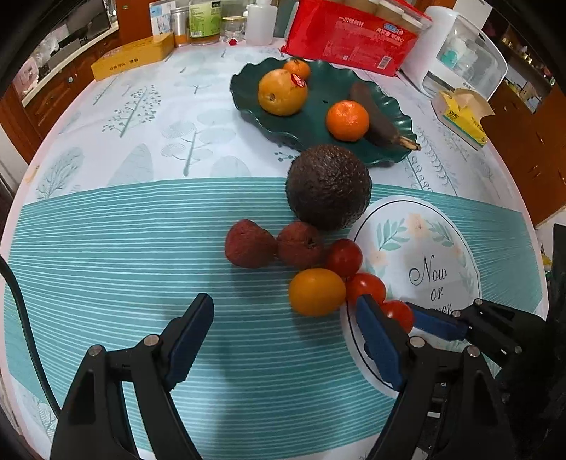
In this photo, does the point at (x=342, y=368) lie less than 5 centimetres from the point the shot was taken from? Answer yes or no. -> no
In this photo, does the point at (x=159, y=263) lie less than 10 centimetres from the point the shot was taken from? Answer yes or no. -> no
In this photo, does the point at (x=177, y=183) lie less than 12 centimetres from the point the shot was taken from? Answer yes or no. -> no
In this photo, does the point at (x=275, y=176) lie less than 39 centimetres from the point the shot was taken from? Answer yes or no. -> yes
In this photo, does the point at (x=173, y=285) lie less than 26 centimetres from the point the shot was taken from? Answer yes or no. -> yes
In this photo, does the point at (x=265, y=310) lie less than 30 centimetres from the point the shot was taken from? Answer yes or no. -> yes
